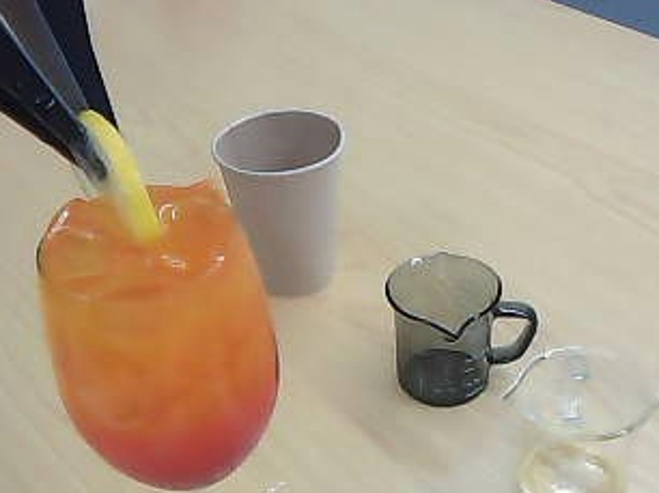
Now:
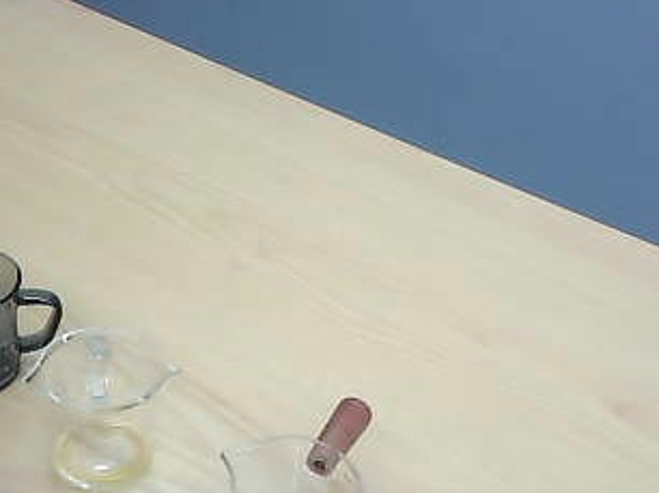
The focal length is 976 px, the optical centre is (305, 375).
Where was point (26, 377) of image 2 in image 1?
[503, 394]
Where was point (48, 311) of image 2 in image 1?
[522, 324]
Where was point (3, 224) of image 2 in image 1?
[477, 232]
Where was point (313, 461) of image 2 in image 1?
out of view
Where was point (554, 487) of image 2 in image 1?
out of view
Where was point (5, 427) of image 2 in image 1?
[472, 440]
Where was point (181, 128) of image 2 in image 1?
out of view
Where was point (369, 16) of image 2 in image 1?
out of view
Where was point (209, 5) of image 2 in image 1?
out of view
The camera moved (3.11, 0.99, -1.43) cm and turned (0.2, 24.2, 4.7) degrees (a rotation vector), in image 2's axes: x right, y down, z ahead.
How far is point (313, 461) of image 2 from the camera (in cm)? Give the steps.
In image 1: out of view, so can't triangulate
Depth by eye ≈ 46.9 cm
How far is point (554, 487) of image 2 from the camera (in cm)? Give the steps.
In image 1: out of view, so can't triangulate
Depth by eye ≈ 53.2 cm
